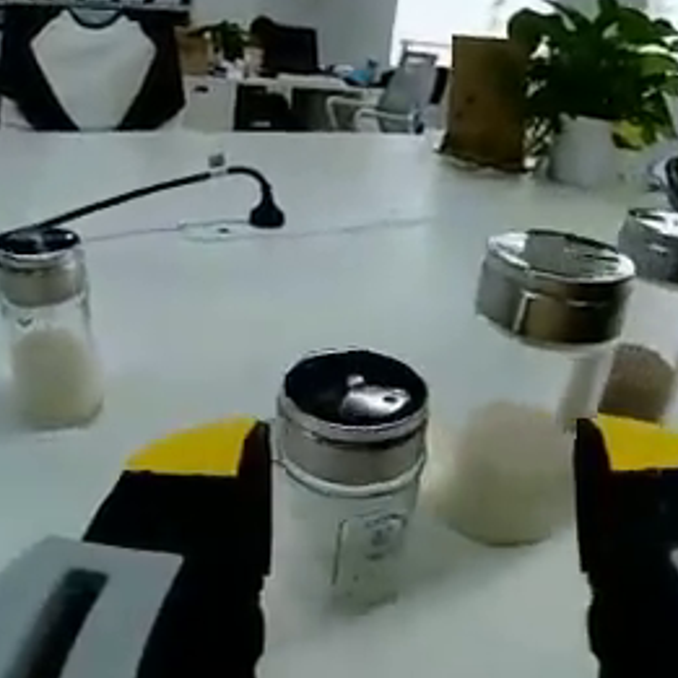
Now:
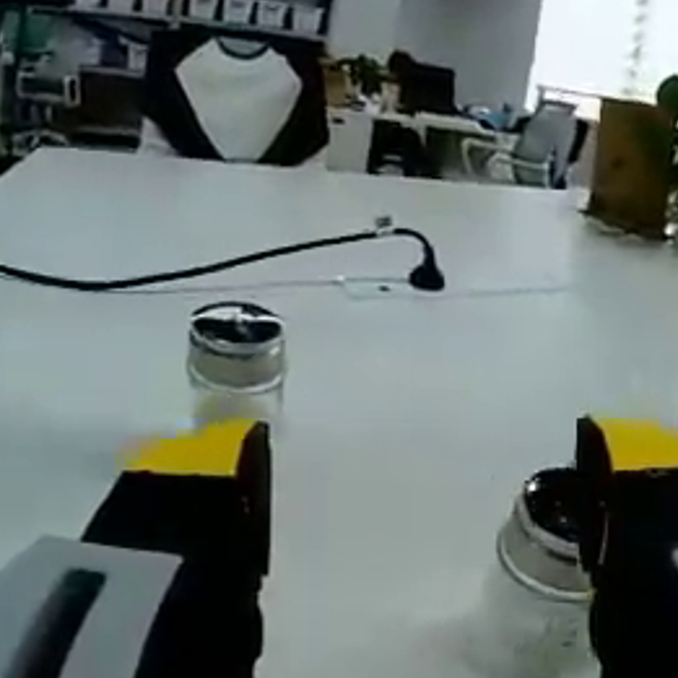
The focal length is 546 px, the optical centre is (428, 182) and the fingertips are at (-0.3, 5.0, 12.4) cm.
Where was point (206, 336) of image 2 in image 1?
[5, 254]
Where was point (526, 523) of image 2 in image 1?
[291, 412]
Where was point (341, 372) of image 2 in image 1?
[174, 309]
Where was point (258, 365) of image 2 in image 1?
[57, 282]
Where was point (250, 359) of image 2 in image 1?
[48, 275]
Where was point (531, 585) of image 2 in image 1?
[313, 484]
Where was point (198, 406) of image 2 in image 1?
[12, 334]
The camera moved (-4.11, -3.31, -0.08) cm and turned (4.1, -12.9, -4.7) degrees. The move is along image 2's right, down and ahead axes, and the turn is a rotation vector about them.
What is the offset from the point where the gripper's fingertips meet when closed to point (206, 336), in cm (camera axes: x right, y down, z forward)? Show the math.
Match in image 1: (5, 254)
Lens distortion: too large to triangulate
Estimated depth ≈ 21.0 cm
Right of the camera ≈ -9.3 cm
Down from the camera ≈ 6.5 cm
Offset = (right, down, depth) − fingertips = (-9.3, 6.5, 21.0) − (-0.3, 5.0, 12.4) = (-9.0, 1.5, 8.6) cm
Between the fingers? no
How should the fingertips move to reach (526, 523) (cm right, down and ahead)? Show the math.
Match in image 1: (291, 412)
Lens distortion: too large to triangulate
Estimated depth ≈ 13.7 cm
Right of the camera ≈ 2.9 cm
Down from the camera ≈ 10.1 cm
Offset = (right, down, depth) − fingertips = (2.9, 10.1, 13.7) − (-0.3, 5.0, 12.4) = (3.2, 5.1, 1.3) cm
Between the fingers? no
